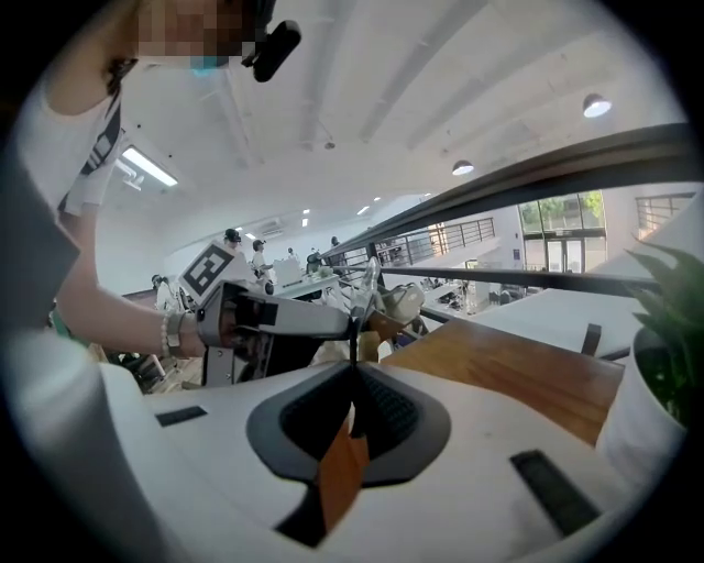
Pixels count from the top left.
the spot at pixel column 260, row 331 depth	13 cm
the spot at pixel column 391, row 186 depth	420 cm
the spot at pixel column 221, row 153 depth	230 cm
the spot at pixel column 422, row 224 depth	52 cm
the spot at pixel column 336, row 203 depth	393 cm
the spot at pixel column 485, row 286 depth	569 cm
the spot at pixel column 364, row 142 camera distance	360 cm
